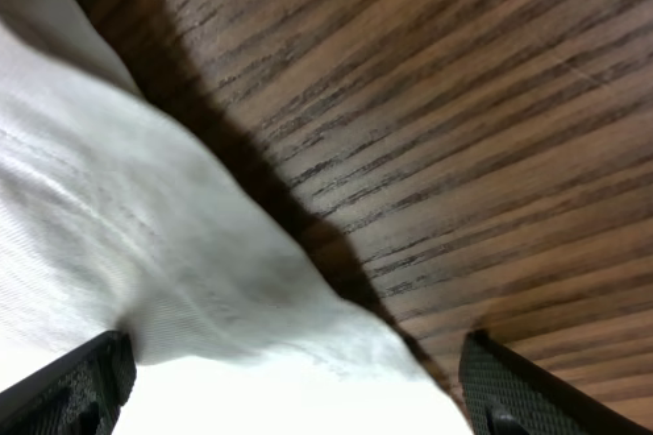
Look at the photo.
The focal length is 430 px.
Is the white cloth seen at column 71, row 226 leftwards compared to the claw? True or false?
True
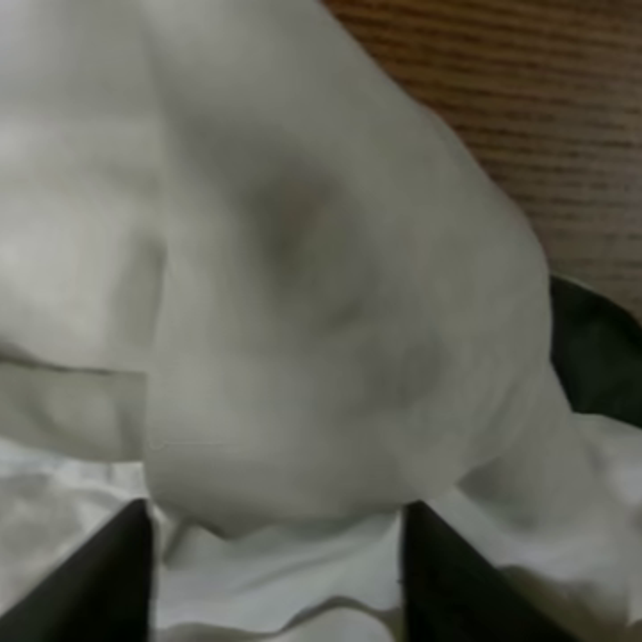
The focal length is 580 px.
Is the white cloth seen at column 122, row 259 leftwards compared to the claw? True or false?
True
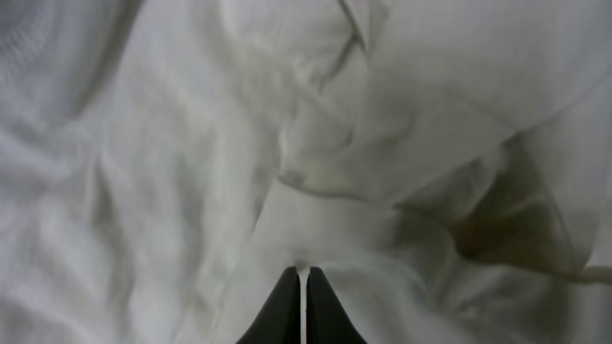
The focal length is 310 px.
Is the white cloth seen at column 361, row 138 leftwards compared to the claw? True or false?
False
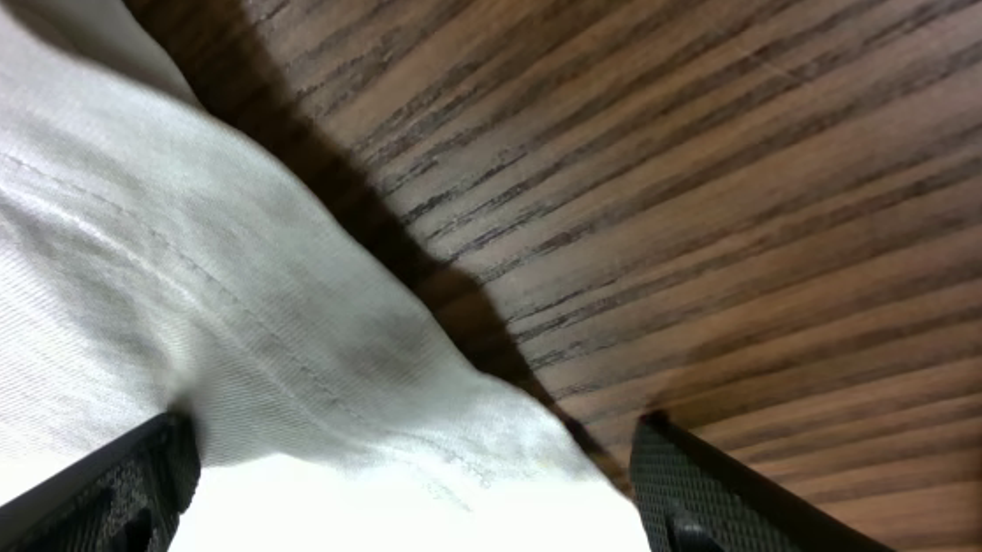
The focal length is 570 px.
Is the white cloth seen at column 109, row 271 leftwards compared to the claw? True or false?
True
